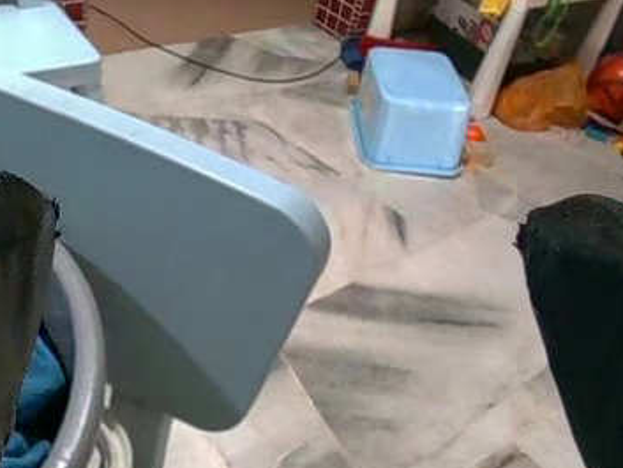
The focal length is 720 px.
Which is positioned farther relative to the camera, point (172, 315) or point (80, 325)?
point (172, 315)

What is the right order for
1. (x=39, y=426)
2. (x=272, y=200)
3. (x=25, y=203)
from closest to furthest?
(x=25, y=203) < (x=39, y=426) < (x=272, y=200)

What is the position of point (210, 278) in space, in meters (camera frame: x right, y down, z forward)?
(-0.061, 0.026, 0.425)

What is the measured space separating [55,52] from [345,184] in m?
0.672

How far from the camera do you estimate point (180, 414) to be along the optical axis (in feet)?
1.586

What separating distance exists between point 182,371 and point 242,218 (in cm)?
12.6

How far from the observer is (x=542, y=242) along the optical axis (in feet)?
0.322

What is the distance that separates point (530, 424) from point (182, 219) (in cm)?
92.6

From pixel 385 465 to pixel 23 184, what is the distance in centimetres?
104.2

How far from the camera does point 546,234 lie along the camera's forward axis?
3.89 inches

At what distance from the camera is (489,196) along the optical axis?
1.655 meters

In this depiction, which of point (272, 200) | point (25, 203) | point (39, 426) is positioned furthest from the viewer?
point (272, 200)

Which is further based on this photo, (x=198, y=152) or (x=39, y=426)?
(x=198, y=152)

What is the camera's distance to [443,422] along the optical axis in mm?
1150

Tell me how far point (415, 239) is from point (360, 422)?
0.478 meters

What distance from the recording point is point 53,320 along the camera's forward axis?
0.394 metres

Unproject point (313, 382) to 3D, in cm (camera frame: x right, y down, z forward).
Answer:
(-0.1, 23.3, 115.5)

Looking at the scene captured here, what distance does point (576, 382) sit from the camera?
0.094 meters

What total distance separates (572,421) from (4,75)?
427mm

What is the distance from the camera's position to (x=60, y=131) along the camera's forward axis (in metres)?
0.417

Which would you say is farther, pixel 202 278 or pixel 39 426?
pixel 202 278

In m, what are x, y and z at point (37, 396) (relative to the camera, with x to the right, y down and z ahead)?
(-0.133, 0.079, 0.339)

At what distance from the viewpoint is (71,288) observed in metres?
0.384
